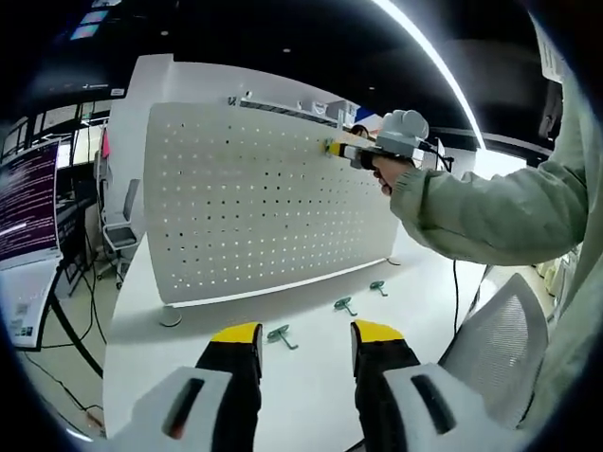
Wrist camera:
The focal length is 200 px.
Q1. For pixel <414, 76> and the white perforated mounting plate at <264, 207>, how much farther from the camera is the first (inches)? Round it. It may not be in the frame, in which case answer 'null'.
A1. 69

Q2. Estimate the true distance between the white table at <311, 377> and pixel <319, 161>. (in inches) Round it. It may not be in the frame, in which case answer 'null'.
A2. 16

